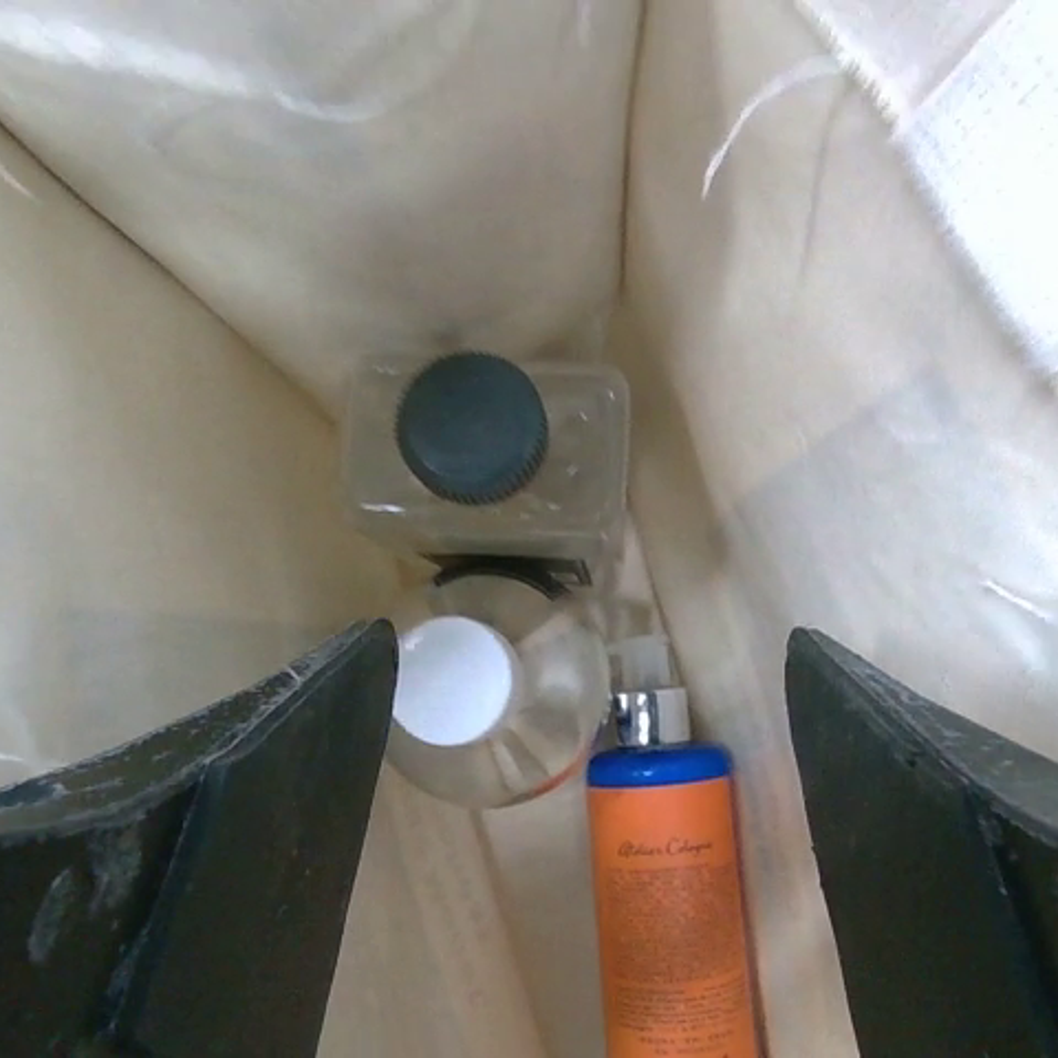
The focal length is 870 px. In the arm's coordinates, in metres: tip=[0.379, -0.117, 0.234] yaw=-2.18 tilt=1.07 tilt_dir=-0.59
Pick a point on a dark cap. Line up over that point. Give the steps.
Dark cap: at (474, 435)
Spot straight below the gripper: (620, 681)
Gap right in the image ≈ -0.032 m
Gap up in the image ≈ 0.052 m
Image right, in the arm's axes = (cos(yaw), sin(yaw)) = (cos(-2.18), sin(-2.18)) = (-0.572, -0.820)
Image up, in the arm's axes = (-sin(yaw), cos(yaw)) = (0.820, -0.572)
Move = gap right × image right + gap up × image up = -0.032 × (-0.572, -0.820) + 0.052 × (0.820, -0.572) = (0.061, -0.004) m
Target = tip + move = (0.379, -0.117) + (0.061, -0.004) = (0.440, -0.121) m
Length of the move = √(0.061² + (-0.004)²) = 0.061 m
Lined up already (within 0.02 m)? 0.061 ≥ 0.02, so no
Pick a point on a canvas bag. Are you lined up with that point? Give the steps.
Canvas bag: at (239, 203)
Spot straight below the gripper: (620, 681)
Gap right in the image ≈ -0.063 m
Gap up in the image ≈ 0.074 m
Image right, in the arm's axes = (cos(yaw), sin(yaw)) = (cos(-2.18), sin(-2.18)) = (-0.572, -0.820)
Image up, in the arm's axes = (-sin(yaw), cos(yaw)) = (0.820, -0.572)
Move = gap right × image right + gap up × image up = -0.063 × (-0.572, -0.820) + 0.074 × (0.820, -0.572) = (0.097, 0.009) m
Target = tip + move = (0.379, -0.117) + (0.097, 0.009) = (0.476, -0.108) m
Length of the move = √(0.097² + 0.009²) = 0.097 m
Lined up (within 0.02 m)? 0.097 ≥ 0.02, so no
